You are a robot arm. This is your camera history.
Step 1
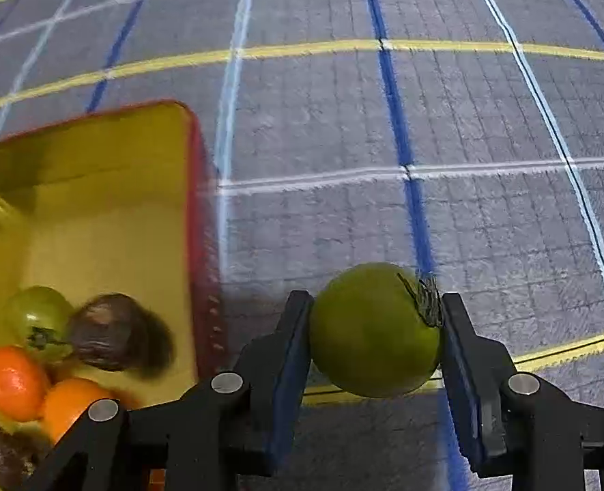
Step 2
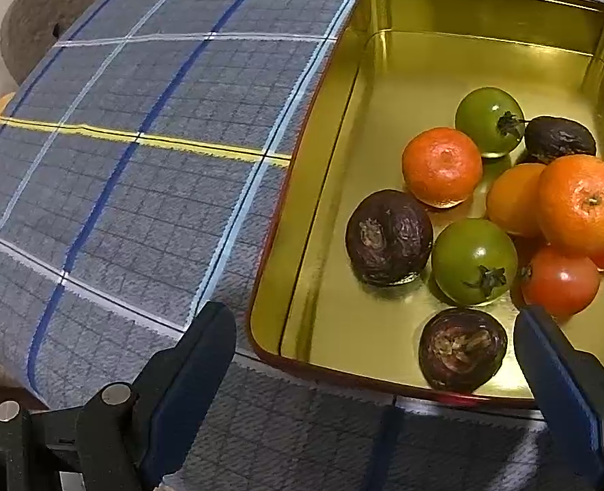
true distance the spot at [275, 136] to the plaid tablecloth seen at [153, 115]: 10.3 cm
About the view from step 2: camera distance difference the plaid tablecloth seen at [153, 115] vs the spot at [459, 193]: 9.9 cm
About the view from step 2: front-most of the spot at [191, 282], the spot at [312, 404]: the spot at [312, 404]
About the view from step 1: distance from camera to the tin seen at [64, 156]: 21.2 cm
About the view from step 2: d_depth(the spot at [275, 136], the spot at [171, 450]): 16.6 cm
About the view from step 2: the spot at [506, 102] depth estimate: 17.7 cm
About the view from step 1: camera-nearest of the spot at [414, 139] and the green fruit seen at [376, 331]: the green fruit seen at [376, 331]
